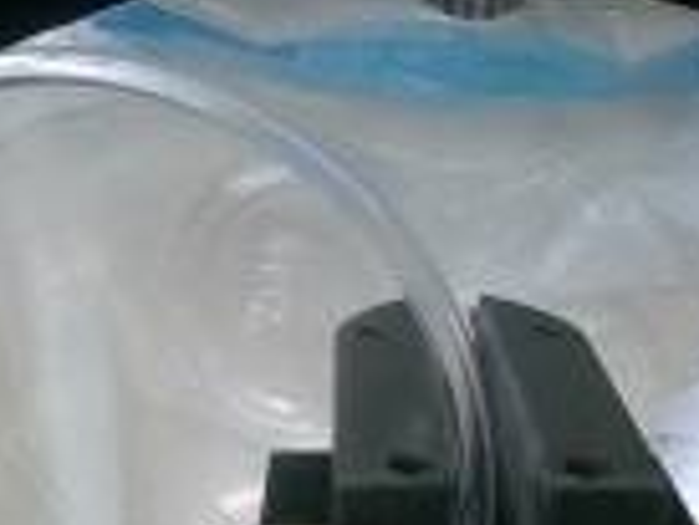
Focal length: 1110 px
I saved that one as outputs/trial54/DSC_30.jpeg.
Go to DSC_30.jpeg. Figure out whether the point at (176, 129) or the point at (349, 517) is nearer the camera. point at (349, 517)
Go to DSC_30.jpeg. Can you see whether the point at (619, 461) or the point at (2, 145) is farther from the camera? point at (2, 145)
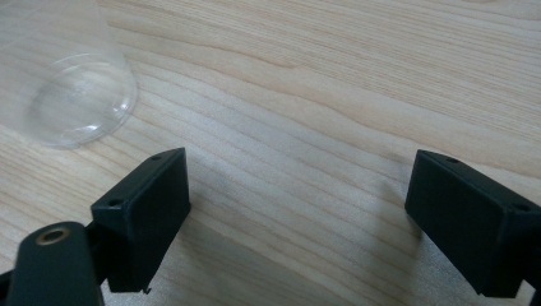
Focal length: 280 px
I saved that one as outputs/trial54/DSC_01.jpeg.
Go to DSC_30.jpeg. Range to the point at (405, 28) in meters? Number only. 0.232
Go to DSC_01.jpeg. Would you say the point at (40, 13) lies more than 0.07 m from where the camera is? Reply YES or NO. YES
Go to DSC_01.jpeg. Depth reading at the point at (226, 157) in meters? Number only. 0.112
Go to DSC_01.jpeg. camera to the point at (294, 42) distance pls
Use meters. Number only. 0.142
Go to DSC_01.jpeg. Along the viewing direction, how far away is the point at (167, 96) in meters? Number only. 0.126
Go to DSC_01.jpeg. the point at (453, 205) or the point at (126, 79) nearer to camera point at (453, 205)
